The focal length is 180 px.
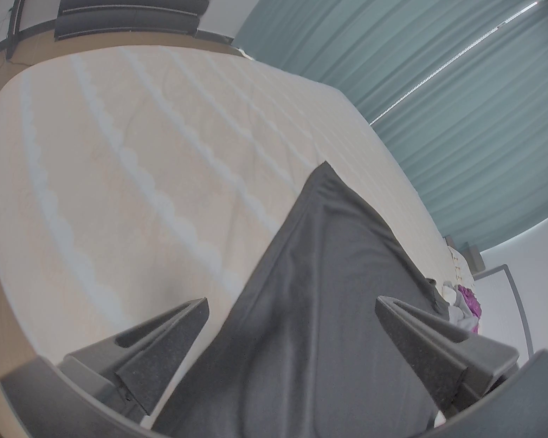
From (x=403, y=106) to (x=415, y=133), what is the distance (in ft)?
0.763

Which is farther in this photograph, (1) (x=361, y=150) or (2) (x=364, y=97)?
(2) (x=364, y=97)

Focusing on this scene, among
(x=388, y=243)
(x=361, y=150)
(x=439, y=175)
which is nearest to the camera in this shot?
(x=388, y=243)

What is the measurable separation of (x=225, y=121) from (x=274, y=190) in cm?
12.0

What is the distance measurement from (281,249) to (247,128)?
184mm

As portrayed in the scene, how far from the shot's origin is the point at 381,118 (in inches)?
45.93

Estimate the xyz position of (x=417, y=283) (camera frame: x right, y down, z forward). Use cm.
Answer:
(35.3, 16.6, 35.7)

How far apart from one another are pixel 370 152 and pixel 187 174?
2.272ft

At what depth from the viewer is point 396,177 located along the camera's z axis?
2.464 ft

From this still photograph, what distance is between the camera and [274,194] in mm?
222

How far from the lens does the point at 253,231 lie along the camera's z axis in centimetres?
18.2

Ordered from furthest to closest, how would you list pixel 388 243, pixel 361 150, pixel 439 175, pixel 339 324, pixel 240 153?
pixel 439 175 > pixel 361 150 > pixel 388 243 > pixel 240 153 > pixel 339 324

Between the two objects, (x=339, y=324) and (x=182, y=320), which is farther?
(x=339, y=324)

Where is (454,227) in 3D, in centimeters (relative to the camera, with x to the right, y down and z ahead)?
(166.9, 9.5, 120.7)

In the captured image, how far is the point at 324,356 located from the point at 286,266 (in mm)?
102

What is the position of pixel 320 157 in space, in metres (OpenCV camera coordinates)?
(0.091, -0.122, 0.340)

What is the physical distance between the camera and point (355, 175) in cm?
40.5

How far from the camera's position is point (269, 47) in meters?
1.329

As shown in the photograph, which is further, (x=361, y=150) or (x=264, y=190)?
(x=361, y=150)

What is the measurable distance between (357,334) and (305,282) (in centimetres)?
10.3

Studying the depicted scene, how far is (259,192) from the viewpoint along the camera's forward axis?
0.209 m

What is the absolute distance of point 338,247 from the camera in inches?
9.18

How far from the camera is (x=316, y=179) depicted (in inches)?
10.83
